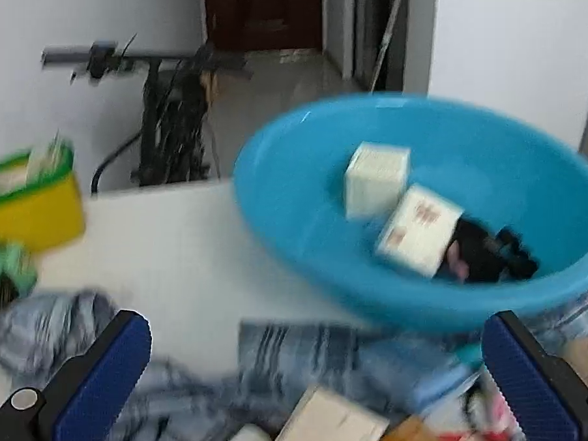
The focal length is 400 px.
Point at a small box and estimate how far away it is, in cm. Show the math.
Pixel: (377, 173)
Opposite edges: (371, 216), (380, 145)
Apparent size = √((380 − 371)² + (216 − 145)²) = 72 px
Actual size ≈ 7.8 cm
Distance from the camera = focal length × actual size / apparent size = 400 × 7.8 / 72 = 43.3 cm
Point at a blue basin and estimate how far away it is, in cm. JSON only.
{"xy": [511, 176], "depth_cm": 42.8}
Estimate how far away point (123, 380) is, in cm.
8.8
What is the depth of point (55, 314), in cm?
26.1
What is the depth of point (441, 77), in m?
1.542
